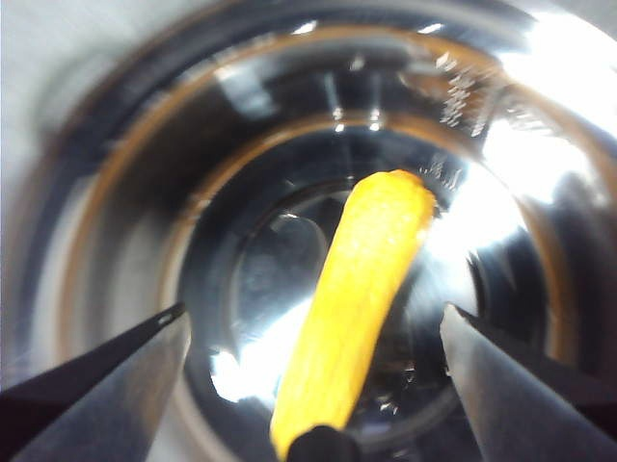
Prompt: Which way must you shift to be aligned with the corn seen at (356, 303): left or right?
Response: Right

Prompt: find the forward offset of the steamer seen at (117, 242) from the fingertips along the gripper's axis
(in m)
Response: About 0.053 meters

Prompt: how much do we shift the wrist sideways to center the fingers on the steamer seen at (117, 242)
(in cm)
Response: 8.3 centimeters left

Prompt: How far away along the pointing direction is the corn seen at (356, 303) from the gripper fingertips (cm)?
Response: About 3.5 centimeters

